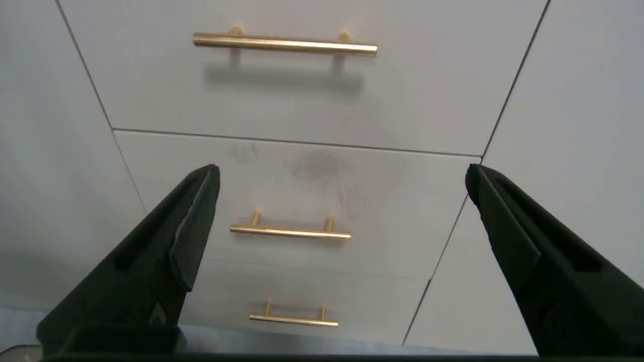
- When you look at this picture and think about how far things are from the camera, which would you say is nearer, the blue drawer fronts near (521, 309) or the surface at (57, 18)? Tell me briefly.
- This photo doesn't show any blue drawer fronts.
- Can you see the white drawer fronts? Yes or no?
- Yes.
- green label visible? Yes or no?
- No.
